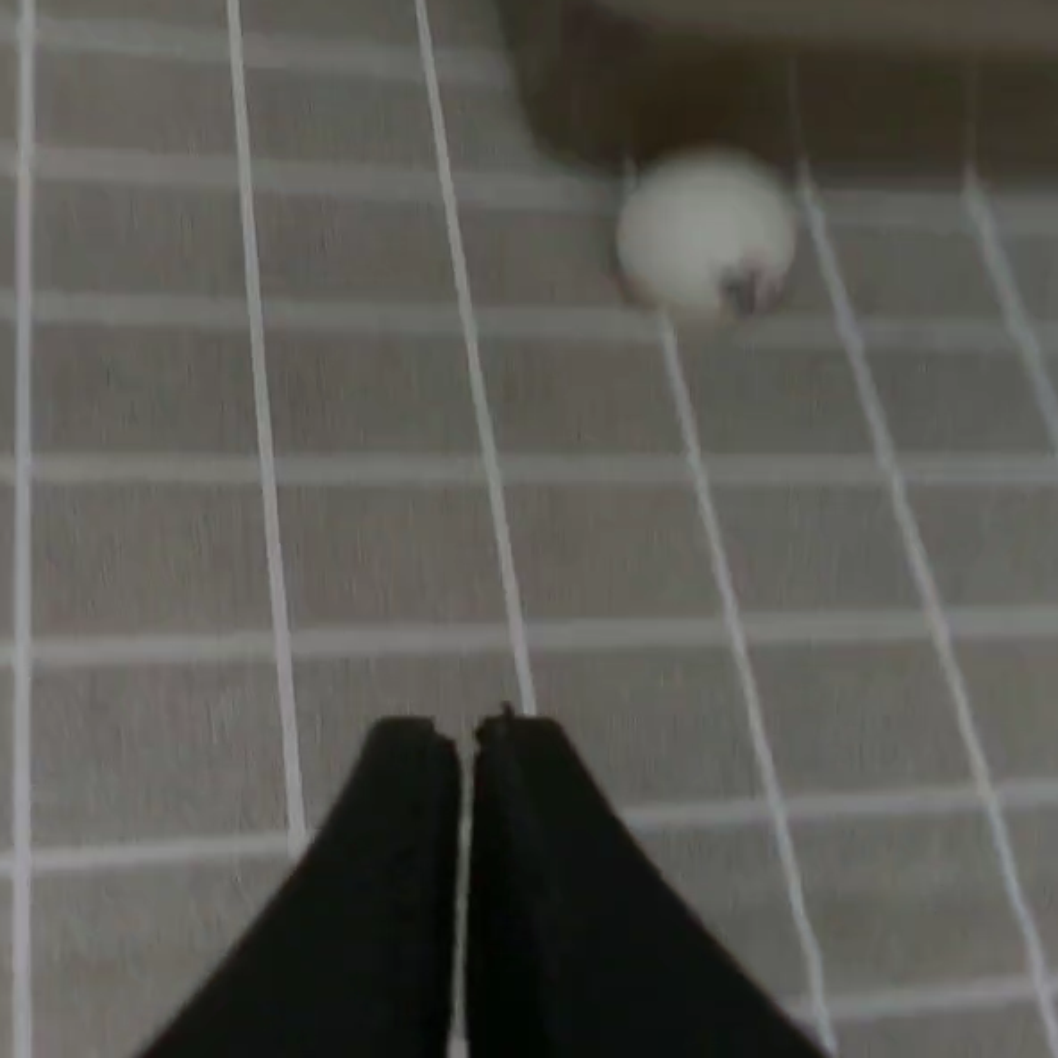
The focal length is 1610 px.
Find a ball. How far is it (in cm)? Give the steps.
Pixel: (706, 233)
Endpoints: (615, 236), (796, 236)
Span in the image = 796 − 615 = 181 px
True span ≈ 4.1 cm
Depth = focal length × true span ÷ span in the image = 1610 × 4.1 ÷ 181 = 36.5 cm
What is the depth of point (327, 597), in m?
0.304
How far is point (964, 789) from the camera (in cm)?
33.0
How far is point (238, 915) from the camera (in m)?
0.274
